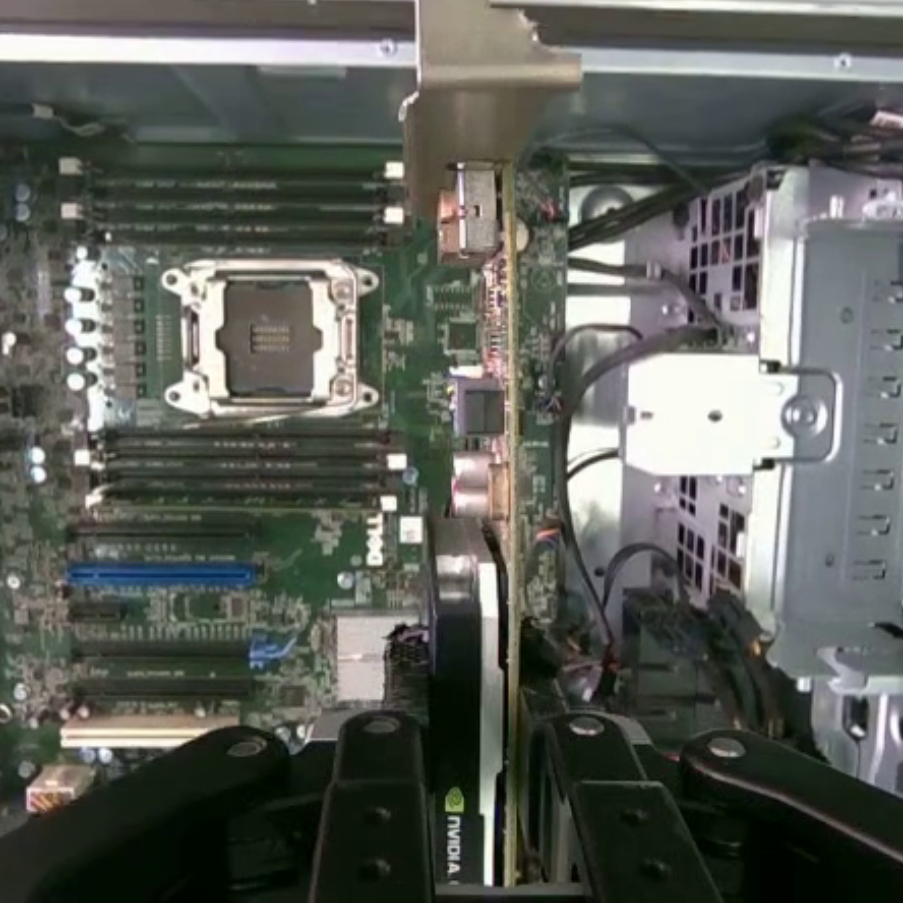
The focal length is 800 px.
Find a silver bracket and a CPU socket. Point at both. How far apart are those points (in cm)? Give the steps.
Silver bracket: pixel (708, 413), depth ≈ 31.7 cm
CPU socket: pixel (269, 324), depth ≈ 38.5 cm
Difference across the image ≈ 19.3 cm
Depth difference = 38.5 - 31.7 = 6.8 cm
Total distance = sqrt(difference across the image^2 + depth difference^2) = sqrt(19.3^2 + 6.8^2) = 20.5 cm
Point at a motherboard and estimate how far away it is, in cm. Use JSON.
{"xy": [238, 379], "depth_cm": 38.7}
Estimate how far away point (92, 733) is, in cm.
39.6
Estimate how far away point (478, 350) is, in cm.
39.3
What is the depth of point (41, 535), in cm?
39.5
